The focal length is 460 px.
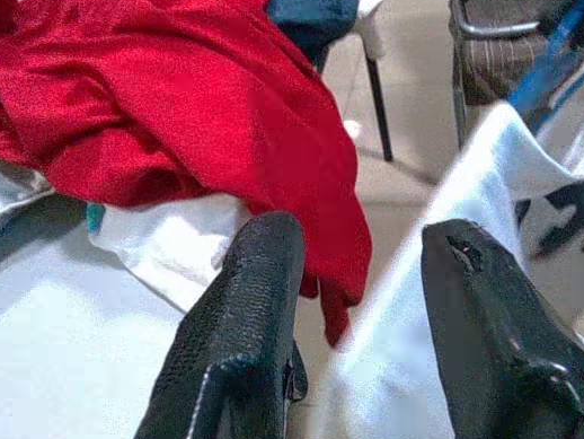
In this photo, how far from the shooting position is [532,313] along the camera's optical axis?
6.3 cm

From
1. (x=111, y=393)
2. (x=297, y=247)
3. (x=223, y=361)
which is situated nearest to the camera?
(x=223, y=361)

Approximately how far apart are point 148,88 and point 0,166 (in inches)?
6.64

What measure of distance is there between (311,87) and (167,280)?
0.678 ft

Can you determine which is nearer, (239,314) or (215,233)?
(239,314)

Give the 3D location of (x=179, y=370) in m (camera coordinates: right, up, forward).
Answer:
(-0.015, -0.020, 0.062)

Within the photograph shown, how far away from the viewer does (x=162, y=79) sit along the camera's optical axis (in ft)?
1.162

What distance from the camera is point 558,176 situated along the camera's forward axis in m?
0.200

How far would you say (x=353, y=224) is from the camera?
411 mm

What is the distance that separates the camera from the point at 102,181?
1.075ft

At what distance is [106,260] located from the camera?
0.387 metres

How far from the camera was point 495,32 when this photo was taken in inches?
34.50

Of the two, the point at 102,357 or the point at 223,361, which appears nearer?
the point at 223,361

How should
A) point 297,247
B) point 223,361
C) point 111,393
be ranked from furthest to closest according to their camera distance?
1. point 111,393
2. point 297,247
3. point 223,361

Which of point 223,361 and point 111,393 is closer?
point 223,361

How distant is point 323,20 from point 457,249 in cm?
42.9

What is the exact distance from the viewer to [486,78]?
35.37 inches

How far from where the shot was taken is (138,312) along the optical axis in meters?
0.345

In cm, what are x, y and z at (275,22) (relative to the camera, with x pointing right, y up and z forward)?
(-1.6, 19.2, 44.2)

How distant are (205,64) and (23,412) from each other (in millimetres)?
273

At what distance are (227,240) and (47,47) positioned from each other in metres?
0.251

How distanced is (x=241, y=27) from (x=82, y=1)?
158 mm

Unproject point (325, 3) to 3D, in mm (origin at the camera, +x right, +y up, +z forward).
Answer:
(34, 219, 458)
